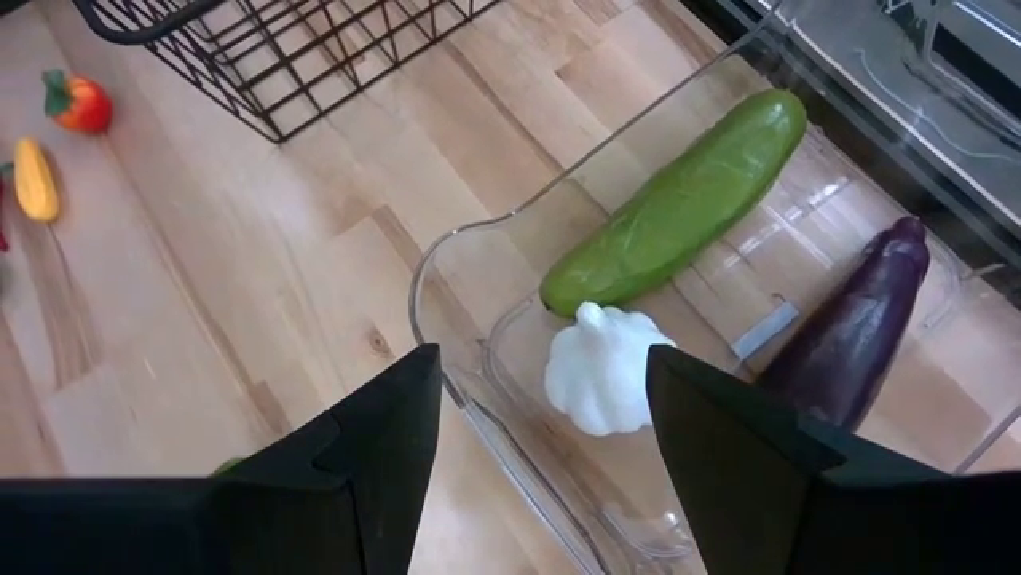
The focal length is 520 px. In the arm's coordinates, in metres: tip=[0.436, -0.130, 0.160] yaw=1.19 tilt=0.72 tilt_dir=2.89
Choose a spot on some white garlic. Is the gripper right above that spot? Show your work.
White garlic: at (603, 368)
Going straight down, the gripper lands at: (564, 432)
Gap right in the picture ≈ 0.017 m
Gap up in the picture ≈ 0.022 m
Picture right, in the arm's axes = (cos(yaw), sin(yaw)) = (cos(1.19), sin(1.19)) = (0.372, 0.928)
Picture up, in the arm's axes = (-sin(yaw), cos(yaw)) = (-0.928, 0.372)
Move = gap right × picture right + gap up × picture up = 0.017 × (0.372, 0.928) + 0.022 × (-0.928, 0.372) = (-0.014, 0.024) m
Goal = tip + move = (0.436, -0.130) + (-0.014, 0.024) = (0.422, -0.106) m
Distance to move = √((-0.014)² + 0.024²) = 0.028 m
Lined up (within 0.02 m)? 0.028 ≥ 0.02, so no
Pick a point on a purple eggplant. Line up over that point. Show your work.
Purple eggplant: at (844, 312)
Going straight down, the gripper lands at: (564, 432)
Gap right in the picture ≈ 0.128 m
Gap up in the picture ≈ 0.049 m
Picture right, in the arm's axes = (cos(yaw), sin(yaw)) = (cos(1.19), sin(1.19)) = (0.372, 0.928)
Picture up, in the arm's axes = (-sin(yaw), cos(yaw)) = (-0.928, 0.372)
Move = gap right × picture right + gap up × picture up = 0.128 × (0.372, 0.928) + 0.049 × (-0.928, 0.372) = (0.002, 0.137) m
Goal = tip + move = (0.436, -0.130) + (0.002, 0.137) = (0.438, 0.007) m
Distance to move = √(0.002² + 0.137²) = 0.137 m
Already lined up (within 0.02 m)? 0.137 ≥ 0.02, so no
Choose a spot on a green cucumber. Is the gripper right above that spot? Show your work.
Green cucumber: at (678, 202)
Going straight down, the gripper lands at: (564, 432)
Gap right in the picture ≈ 0.057 m
Gap up in the picture ≈ 0.100 m
Picture right, in the arm's axes = (cos(yaw), sin(yaw)) = (cos(1.19), sin(1.19)) = (0.372, 0.928)
Picture up, in the arm's axes = (-sin(yaw), cos(yaw)) = (-0.928, 0.372)
Move = gap right × picture right + gap up × picture up = 0.057 × (0.372, 0.928) + 0.100 × (-0.928, 0.372) = (-0.072, 0.090) m
Goal = tip + move = (0.436, -0.130) + (-0.072, 0.090) = (0.364, -0.040) m
Distance to move = √((-0.072)² + 0.090²) = 0.115 m
Lined up (within 0.02 m)? 0.115 ≥ 0.02, so no
